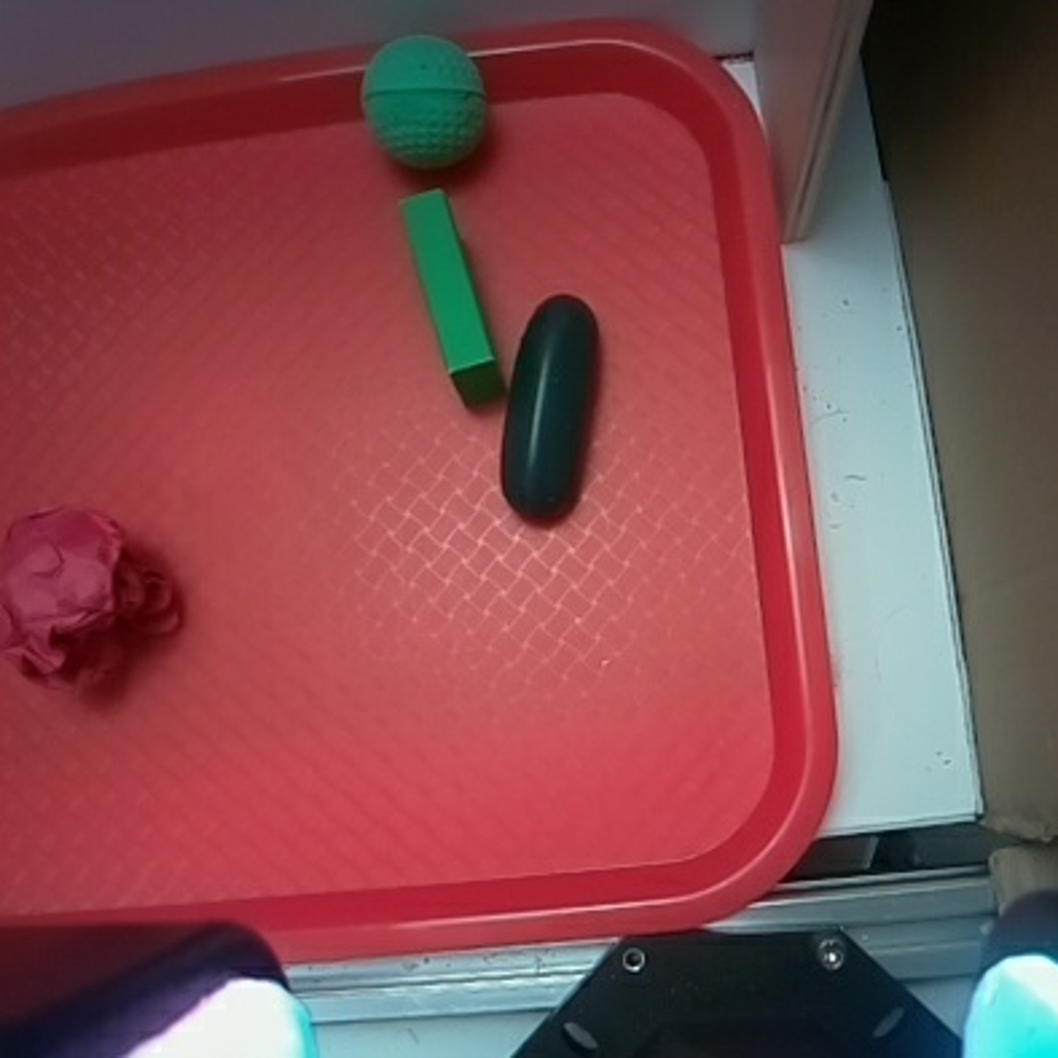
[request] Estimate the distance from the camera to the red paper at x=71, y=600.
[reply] 10.5in
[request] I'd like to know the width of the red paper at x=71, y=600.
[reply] 2.2in
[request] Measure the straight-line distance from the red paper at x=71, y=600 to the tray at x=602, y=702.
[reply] 6.7in
